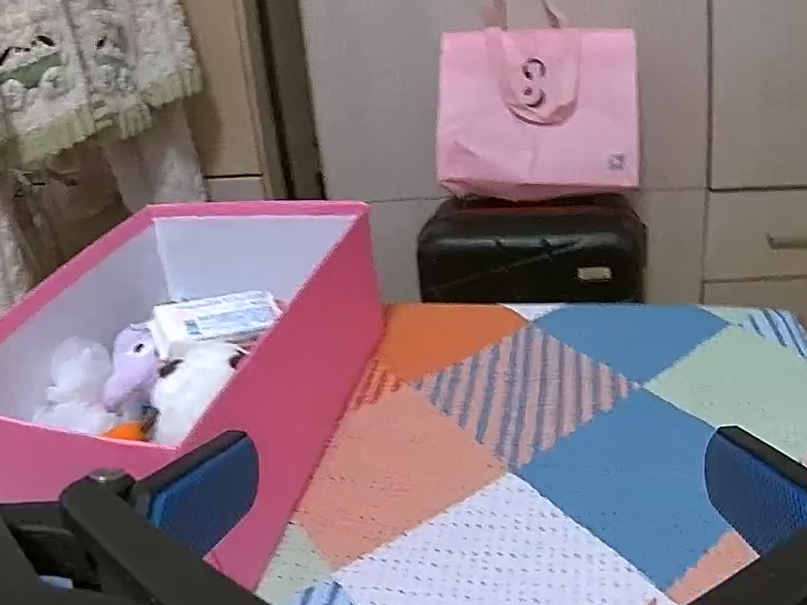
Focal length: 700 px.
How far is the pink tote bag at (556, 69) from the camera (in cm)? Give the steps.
Actual size ≈ 31.3 cm
Edge pixels: (440, 69), (636, 69)
Apparent size = 636 - 440 = 196 px
Depth = focal length · actual size / apparent size = 700 · 31.3 / 196 = 111.8 cm
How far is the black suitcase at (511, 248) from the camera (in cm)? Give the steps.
Actual size ≈ 35.2 cm
Edge pixels: (418, 248), (645, 248)
Apparent size = 645 - 418 = 227 px
Depth = focal length · actual size / apparent size = 700 · 35.2 / 227 = 108.5 cm
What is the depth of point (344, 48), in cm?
116.4
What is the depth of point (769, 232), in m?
1.26
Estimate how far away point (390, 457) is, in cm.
42.5
